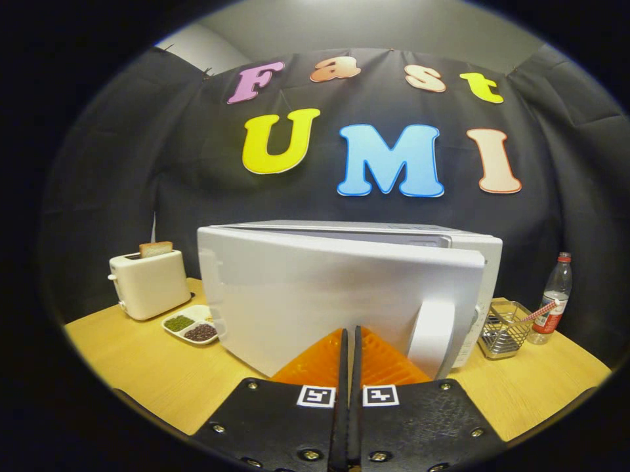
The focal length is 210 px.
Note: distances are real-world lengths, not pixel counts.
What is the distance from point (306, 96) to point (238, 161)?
1.328ft

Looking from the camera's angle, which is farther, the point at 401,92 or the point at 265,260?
the point at 401,92

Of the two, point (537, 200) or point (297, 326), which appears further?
point (537, 200)

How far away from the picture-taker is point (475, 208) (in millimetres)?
508

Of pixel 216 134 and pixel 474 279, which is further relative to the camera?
pixel 216 134

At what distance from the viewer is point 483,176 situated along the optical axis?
49.8 centimetres

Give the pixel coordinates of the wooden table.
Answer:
[146, 367]

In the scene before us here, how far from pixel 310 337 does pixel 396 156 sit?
2.100ft

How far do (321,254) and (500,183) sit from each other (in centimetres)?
69.0

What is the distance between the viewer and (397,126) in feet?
1.977

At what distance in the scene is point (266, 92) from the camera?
73.6 centimetres

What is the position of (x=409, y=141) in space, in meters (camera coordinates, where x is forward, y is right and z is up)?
(0.587, 0.291, 0.358)

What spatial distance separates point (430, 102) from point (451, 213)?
0.514 meters

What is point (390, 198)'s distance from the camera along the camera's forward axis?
0.603m

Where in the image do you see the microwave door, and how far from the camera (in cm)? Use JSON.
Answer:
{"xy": [323, 295], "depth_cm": 14.3}

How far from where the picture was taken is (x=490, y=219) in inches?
19.06

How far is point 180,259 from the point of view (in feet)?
1.527

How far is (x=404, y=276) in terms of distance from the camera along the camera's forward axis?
0.379 feet

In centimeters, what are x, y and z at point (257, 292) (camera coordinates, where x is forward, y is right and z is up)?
(18.3, -5.3, -5.6)
